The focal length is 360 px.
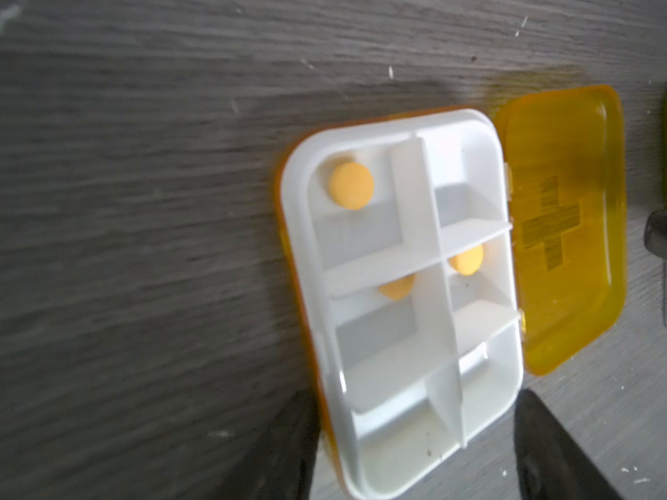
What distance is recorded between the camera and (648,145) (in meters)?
0.151

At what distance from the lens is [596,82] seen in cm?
12.7

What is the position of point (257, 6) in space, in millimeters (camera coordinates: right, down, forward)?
(-17, -52, 81)

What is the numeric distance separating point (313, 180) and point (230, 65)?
3.0 cm

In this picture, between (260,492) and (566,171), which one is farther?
(566,171)

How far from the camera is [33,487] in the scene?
8.6 cm

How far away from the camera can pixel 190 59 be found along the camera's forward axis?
0.261 feet

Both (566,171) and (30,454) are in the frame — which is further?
(566,171)

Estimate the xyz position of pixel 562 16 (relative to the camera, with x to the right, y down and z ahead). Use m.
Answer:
(0.086, -0.083, 0.114)

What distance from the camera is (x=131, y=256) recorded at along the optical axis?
0.084m

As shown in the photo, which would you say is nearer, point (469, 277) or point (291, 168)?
point (291, 168)

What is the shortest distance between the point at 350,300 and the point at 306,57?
0.058 metres

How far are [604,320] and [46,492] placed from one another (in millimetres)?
189

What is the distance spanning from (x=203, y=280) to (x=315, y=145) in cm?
3.8

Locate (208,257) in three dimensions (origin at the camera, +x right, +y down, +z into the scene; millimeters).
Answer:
(-27, 1, 89)

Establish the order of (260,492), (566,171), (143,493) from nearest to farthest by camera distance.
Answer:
(260,492) < (143,493) < (566,171)

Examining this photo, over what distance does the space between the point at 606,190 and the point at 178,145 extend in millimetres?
160

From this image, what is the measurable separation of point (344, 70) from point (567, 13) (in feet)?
0.321

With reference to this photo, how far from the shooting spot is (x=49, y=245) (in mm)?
79

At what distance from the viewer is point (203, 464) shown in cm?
9.7

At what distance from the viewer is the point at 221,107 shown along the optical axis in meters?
0.083

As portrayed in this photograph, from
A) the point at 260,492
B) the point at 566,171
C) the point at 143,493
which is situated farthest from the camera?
the point at 566,171

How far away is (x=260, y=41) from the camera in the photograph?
0.272ft
